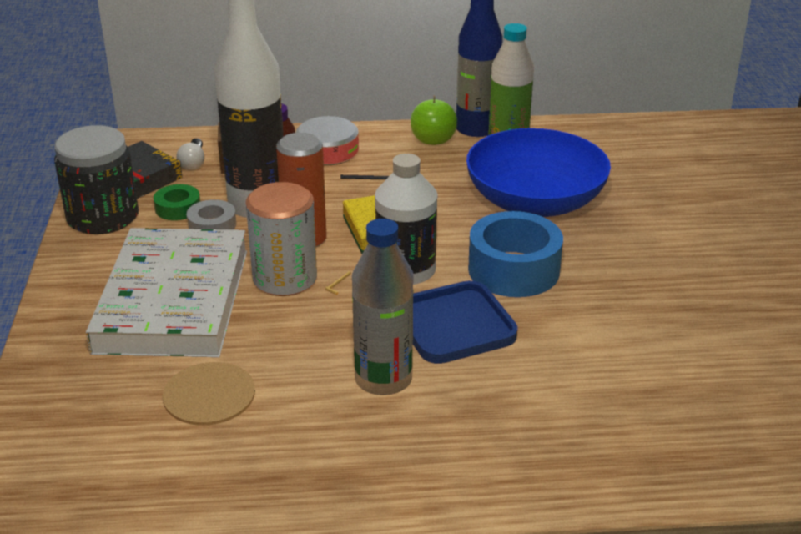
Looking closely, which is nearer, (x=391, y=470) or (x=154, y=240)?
(x=391, y=470)

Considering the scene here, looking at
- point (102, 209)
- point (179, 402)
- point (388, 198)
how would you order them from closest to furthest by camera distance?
point (179, 402) < point (388, 198) < point (102, 209)

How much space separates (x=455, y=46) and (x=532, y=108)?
184 millimetres

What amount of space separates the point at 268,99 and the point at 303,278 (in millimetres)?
224

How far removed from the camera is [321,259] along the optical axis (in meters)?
1.324

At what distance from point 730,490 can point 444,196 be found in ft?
1.874

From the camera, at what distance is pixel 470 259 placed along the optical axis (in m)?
1.286

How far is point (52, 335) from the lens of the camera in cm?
120.5

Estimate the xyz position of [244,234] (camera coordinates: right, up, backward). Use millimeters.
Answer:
(-190, 40, -1370)

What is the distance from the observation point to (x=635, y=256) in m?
1.330

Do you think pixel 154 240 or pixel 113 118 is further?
pixel 113 118

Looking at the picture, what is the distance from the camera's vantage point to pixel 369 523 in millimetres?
985

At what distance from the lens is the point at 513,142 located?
1.483m

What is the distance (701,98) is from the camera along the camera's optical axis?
1.983 meters

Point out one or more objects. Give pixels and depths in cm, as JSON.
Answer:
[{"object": "bottle", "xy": [511, 83], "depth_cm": 147.0}]

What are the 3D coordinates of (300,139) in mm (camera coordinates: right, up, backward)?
(-114, 146, -1287)

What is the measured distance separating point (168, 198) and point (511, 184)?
1.446ft

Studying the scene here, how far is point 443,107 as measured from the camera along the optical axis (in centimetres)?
152.7
